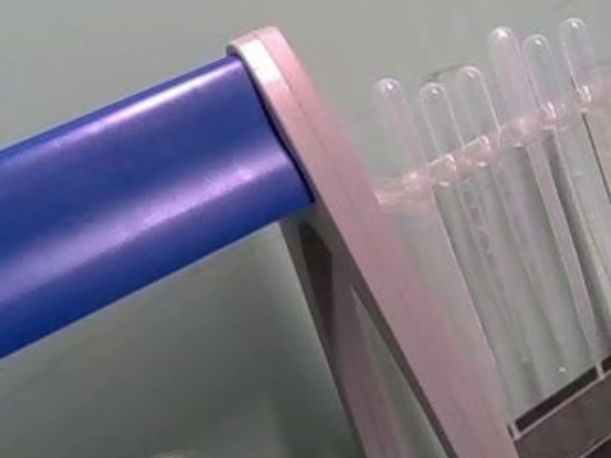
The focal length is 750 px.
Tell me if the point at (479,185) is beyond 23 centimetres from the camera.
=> Yep
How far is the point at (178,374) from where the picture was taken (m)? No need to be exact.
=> 0.44 metres
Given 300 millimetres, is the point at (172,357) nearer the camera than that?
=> Nope
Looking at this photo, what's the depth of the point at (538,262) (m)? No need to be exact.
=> 0.50 metres
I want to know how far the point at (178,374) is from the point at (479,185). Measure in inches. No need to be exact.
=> 9 inches
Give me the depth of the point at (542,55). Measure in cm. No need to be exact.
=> 50 centimetres
